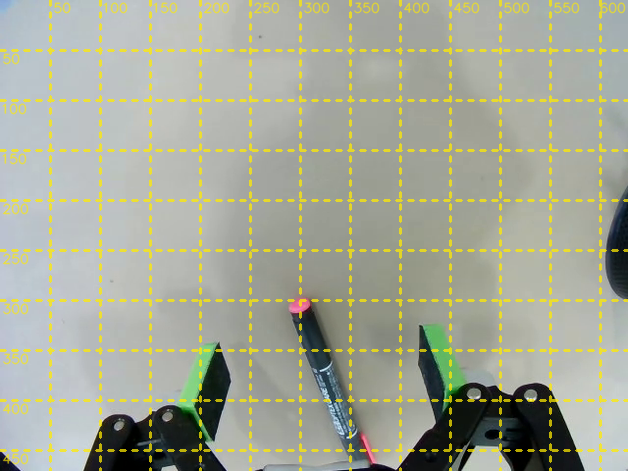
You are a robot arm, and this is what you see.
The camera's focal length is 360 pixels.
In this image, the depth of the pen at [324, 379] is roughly 0.159 m.
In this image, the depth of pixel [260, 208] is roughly 0.139 m.
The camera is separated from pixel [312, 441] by 0.191 m.
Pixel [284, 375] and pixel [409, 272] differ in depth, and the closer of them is pixel [409, 272].
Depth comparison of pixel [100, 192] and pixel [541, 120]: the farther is pixel [100, 192].
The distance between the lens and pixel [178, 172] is 0.135 m.
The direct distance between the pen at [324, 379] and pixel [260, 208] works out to 0.084 m.
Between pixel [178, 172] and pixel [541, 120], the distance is 0.149 m.
